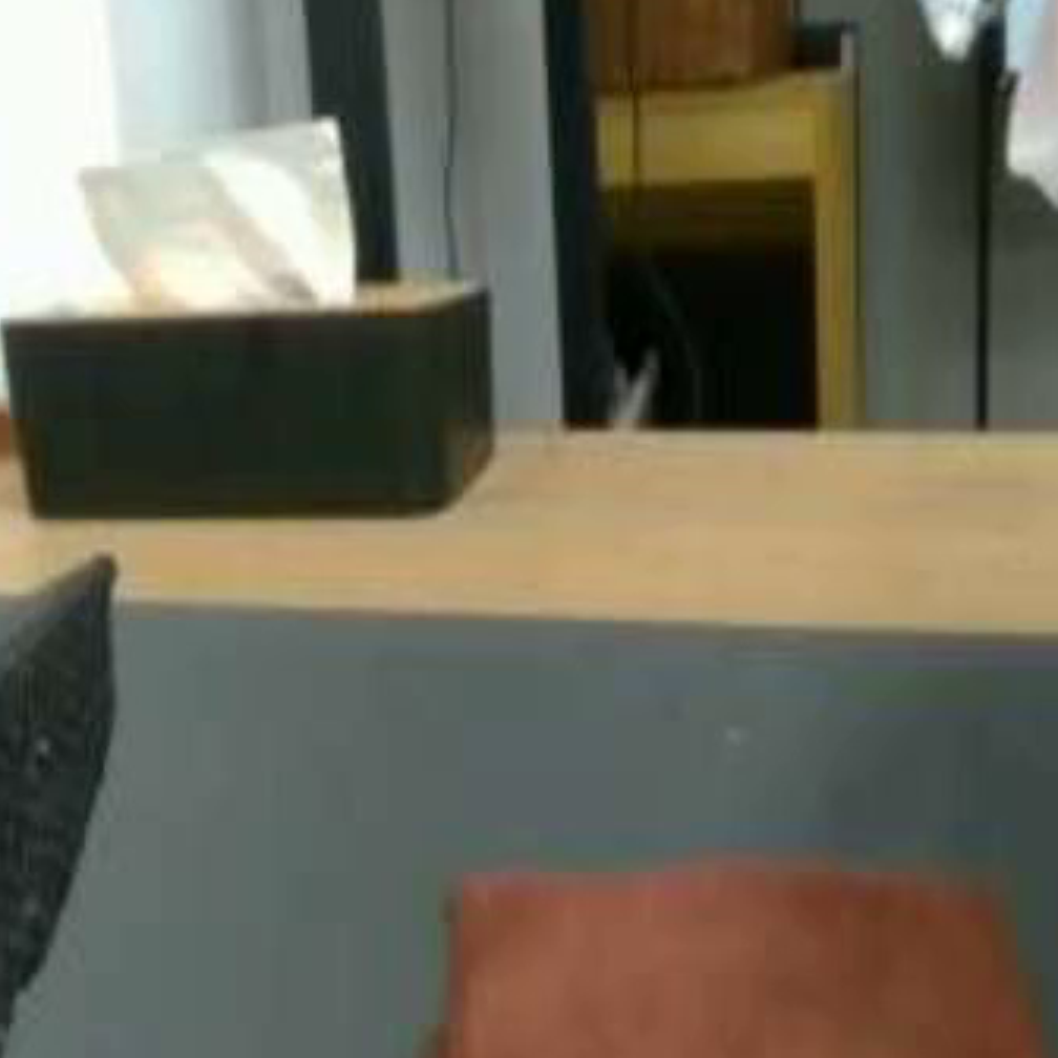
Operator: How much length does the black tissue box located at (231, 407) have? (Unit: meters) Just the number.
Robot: 0.242
